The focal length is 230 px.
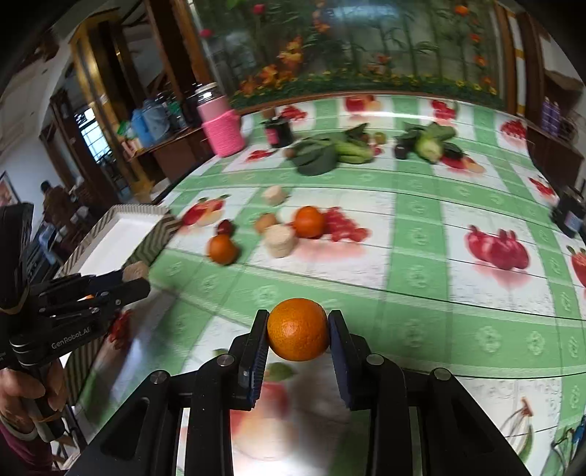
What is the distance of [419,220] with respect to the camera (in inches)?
8.44

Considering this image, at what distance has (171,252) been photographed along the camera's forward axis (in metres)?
0.280

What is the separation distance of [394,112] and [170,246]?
1.726 feet

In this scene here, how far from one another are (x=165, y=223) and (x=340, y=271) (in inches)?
9.89

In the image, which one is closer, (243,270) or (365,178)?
(243,270)

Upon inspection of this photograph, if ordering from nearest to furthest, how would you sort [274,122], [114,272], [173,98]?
[114,272] < [274,122] < [173,98]

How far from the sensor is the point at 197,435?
4.3cm

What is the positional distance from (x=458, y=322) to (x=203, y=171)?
1.733ft

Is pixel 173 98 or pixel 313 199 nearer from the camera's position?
pixel 313 199

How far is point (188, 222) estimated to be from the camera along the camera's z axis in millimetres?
320

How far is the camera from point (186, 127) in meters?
1.273

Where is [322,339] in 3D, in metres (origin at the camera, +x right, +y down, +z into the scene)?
(0.013, 0.038, 0.103)

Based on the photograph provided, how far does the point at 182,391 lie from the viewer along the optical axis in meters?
0.065

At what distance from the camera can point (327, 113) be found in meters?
0.469

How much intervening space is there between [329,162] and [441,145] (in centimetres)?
19.5

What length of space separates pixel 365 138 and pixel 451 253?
0.289 metres

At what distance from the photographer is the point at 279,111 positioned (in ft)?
1.709

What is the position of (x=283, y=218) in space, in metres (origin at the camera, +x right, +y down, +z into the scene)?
(-0.014, -0.050, 0.265)

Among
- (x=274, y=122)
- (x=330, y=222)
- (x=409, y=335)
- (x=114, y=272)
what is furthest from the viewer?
(x=274, y=122)

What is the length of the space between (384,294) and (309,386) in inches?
3.60

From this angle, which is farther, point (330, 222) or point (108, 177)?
point (108, 177)

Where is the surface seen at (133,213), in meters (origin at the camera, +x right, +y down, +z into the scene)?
(-0.309, -0.090, 0.346)

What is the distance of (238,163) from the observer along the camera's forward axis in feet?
1.412
